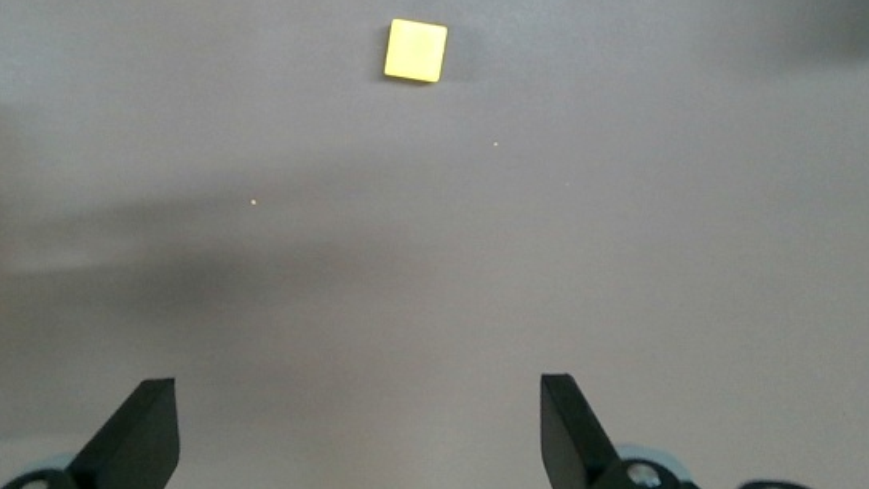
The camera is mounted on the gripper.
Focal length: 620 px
Q: Is the target, the yellow block, left or right of where the fingers are?
A: right
Q: What advance is still needed to bring the fingertips level with the yellow block?
A: 15.5 inches
Q: In the wrist-mounted camera's frame, is an up or a down shift needed to point at the yellow block?
A: up
